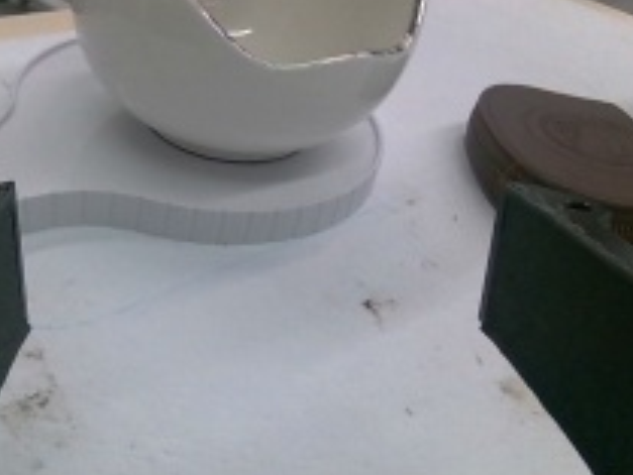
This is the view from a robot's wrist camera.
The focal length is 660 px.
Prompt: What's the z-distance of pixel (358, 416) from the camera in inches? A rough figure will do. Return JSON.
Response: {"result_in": 8}

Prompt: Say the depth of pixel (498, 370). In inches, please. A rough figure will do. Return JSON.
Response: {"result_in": 9}

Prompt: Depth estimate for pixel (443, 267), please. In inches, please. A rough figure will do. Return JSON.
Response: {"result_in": 11}

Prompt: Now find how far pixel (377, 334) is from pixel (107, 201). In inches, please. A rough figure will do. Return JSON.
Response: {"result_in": 4}

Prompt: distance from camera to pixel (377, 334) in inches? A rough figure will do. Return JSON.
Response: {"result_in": 9}

